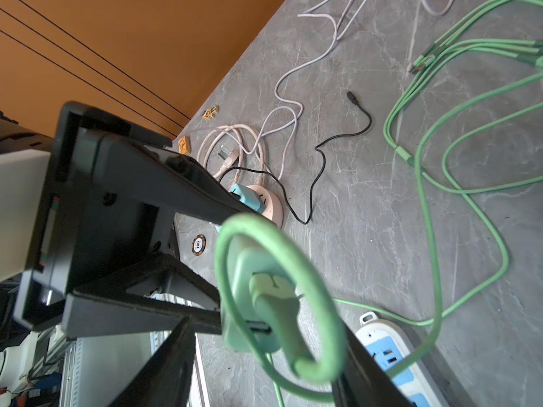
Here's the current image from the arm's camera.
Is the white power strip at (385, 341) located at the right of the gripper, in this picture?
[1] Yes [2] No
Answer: [1]
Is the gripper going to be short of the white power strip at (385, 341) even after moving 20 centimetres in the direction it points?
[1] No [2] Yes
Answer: [1]
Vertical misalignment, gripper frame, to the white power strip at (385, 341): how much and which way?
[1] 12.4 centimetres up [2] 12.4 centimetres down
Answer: [2]
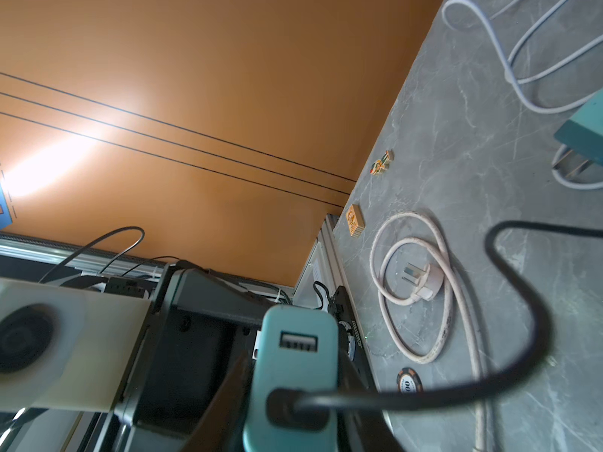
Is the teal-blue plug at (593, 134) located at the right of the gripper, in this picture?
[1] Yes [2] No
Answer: [1]
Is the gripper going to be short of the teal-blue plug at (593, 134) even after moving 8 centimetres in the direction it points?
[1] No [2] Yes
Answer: [2]
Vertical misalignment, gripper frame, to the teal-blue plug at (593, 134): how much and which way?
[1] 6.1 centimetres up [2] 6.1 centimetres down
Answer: [1]
